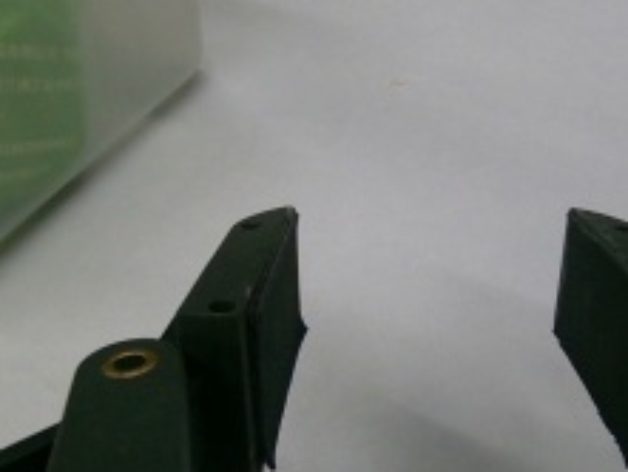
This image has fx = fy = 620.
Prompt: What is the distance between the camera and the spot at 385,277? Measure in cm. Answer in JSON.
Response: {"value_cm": 15.2}

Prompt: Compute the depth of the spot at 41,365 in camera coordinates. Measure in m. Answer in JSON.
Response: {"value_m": 0.143}

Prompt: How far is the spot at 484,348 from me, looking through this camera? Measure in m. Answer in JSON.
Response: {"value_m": 0.136}

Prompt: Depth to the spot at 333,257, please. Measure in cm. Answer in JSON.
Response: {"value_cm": 15.8}

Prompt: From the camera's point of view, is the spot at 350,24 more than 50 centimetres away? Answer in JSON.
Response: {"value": false}

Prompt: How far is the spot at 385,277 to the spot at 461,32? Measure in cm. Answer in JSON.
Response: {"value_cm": 12.3}

